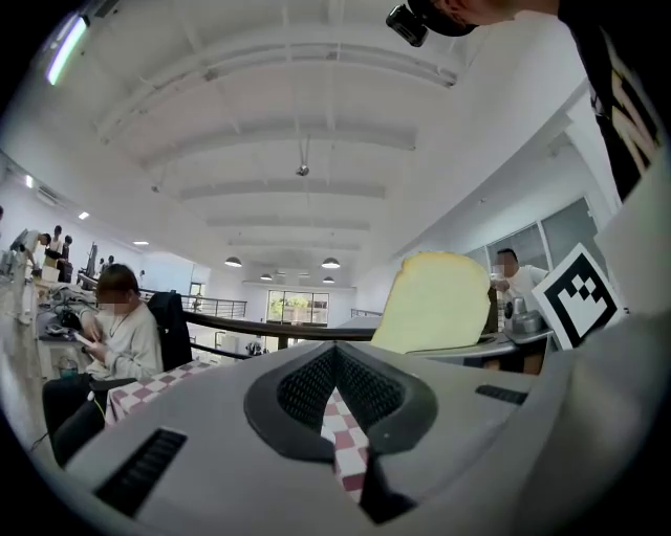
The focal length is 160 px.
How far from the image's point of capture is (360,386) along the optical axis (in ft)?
0.243
